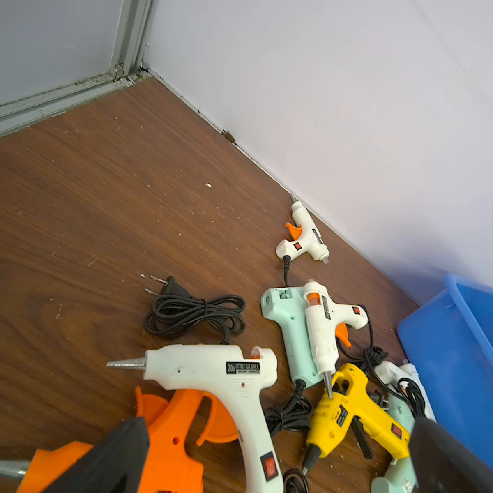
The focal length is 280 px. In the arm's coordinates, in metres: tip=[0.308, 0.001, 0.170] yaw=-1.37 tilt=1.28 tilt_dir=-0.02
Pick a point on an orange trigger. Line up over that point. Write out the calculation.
Orange trigger: at (220, 422)
Going straight down, the gripper lands at: (137, 479)
Gap right in the picture: about 0.042 m
Gap up in the picture: about 0.032 m
Picture right, in the arm's axes = (cos(yaw), sin(yaw)) = (cos(-1.37), sin(-1.37)) = (0.199, -0.980)
Picture up, in the arm's axes = (-sin(yaw), cos(yaw)) = (0.980, 0.199)
Move = gap right * picture right + gap up * picture up = 0.042 * (0.199, -0.980) + 0.032 * (0.980, 0.199) = (0.040, -0.035) m
Target = tip + move = (0.308, 0.001) + (0.040, -0.035) = (0.348, -0.034) m
Length of the move = sqrt(0.040^2 + (-0.035)^2) = 0.053 m
Lined up to begin with (within 0.02 m)? 0.053 >= 0.02, so no
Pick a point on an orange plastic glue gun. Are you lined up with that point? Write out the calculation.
Orange plastic glue gun: at (173, 444)
Going straight down, the gripper lands at: (137, 479)
Gap right in the picture: about 0.014 m
Gap up in the picture: about 0.018 m
Picture right, in the arm's axes = (cos(yaw), sin(yaw)) = (cos(-1.37), sin(-1.37)) = (0.199, -0.980)
Picture up, in the arm's axes = (-sin(yaw), cos(yaw)) = (0.980, 0.199)
Move = gap right * picture right + gap up * picture up = 0.014 * (0.199, -0.980) + 0.018 * (0.980, 0.199) = (0.020, -0.010) m
Target = tip + move = (0.308, 0.001) + (0.020, -0.010) = (0.328, -0.009) m
Length of the move = sqrt(0.020^2 + (-0.010)^2) = 0.022 m
Lined up (within 0.02 m)? 0.022 >= 0.02, so no
